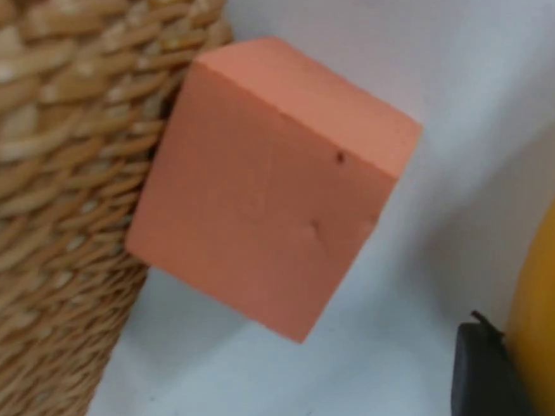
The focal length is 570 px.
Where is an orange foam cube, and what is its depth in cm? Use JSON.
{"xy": [260, 195], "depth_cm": 8.2}
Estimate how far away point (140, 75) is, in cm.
8.0
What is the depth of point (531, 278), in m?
0.096
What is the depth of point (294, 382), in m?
0.137
